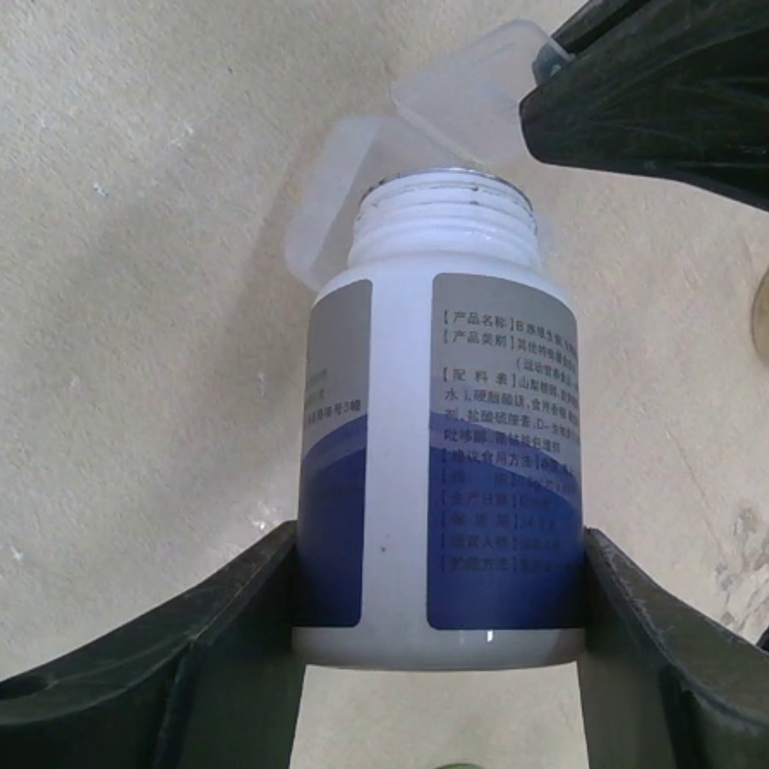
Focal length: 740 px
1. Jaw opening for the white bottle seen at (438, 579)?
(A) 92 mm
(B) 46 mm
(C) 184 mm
B
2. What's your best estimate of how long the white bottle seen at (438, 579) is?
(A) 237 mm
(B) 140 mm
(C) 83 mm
C
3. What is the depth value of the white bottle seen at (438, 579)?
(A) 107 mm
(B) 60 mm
A
